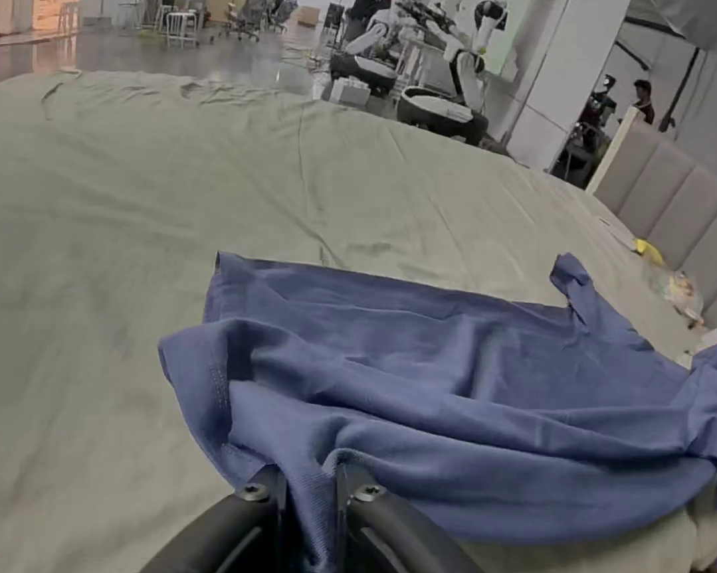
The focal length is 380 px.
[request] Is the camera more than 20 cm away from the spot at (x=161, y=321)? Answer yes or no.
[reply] Yes.
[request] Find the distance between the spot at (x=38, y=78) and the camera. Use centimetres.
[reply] Its depth is about 66 cm.
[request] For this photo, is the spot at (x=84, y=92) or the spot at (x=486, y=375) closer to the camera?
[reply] Closer: the spot at (x=486, y=375)
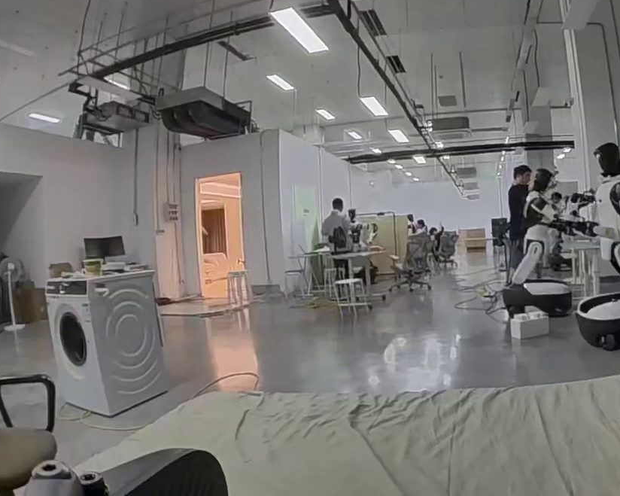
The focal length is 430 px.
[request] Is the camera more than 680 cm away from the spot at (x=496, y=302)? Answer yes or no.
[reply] No.
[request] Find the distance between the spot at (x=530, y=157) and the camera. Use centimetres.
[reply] Its depth is about 666 cm.
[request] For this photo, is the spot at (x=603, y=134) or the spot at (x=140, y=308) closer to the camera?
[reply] Closer: the spot at (x=140, y=308)
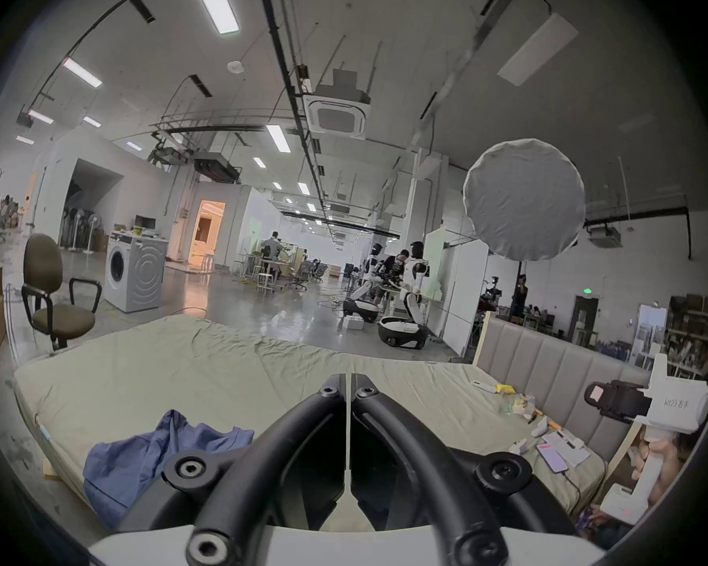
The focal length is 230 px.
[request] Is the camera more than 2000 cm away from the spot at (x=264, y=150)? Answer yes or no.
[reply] No.
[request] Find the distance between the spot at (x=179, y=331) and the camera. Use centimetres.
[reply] Its depth is about 91 cm.
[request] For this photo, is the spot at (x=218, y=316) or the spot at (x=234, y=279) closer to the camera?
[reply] Closer: the spot at (x=218, y=316)
